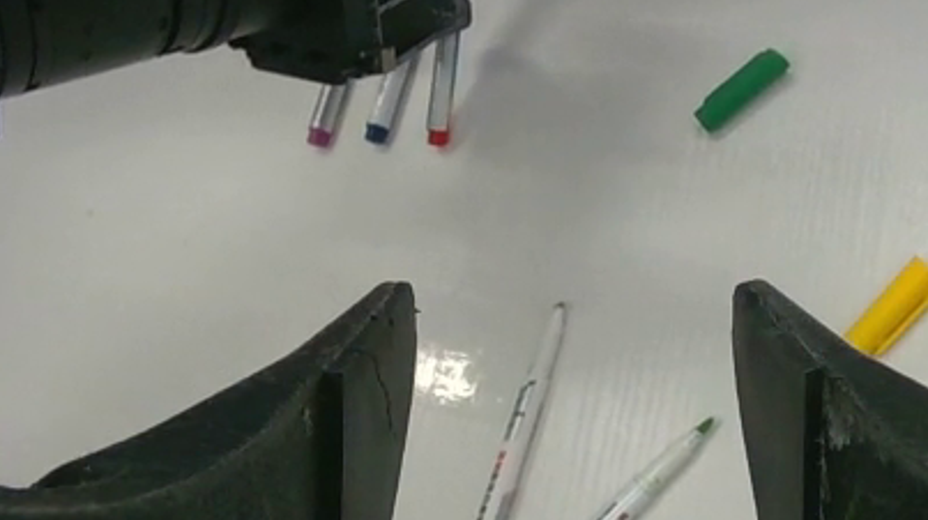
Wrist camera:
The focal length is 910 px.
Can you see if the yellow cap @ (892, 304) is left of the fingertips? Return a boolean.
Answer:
False
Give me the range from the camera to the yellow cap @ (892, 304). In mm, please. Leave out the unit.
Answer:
317
